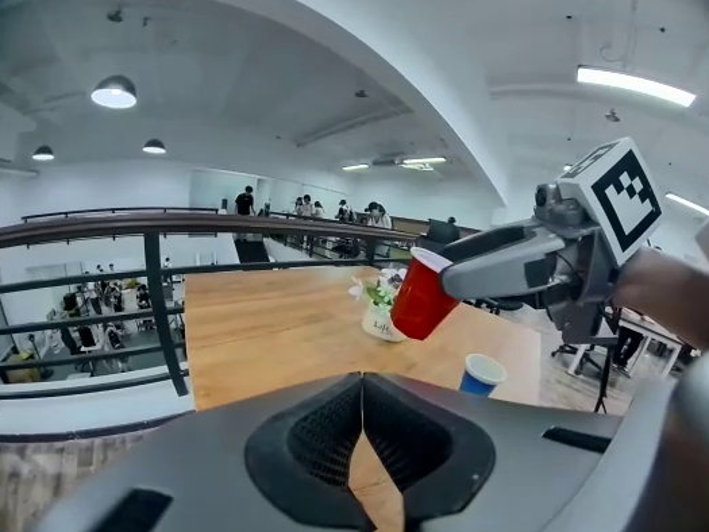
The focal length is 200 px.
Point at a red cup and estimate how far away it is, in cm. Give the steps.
Pixel: (422, 303)
Edge pixels: (402, 288), (456, 305)
Apparent span = √((456 − 402)² + (305 − 288)²) = 57 px
True span ≈ 5.1 cm
Distance = focal length × true span / apparent span = 200 × 5.1 / 57 = 17.9 cm
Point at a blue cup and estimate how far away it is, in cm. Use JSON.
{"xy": [488, 370], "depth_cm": 31.4}
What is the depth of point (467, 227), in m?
4.881
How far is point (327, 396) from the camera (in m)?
0.081
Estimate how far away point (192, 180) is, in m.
4.123
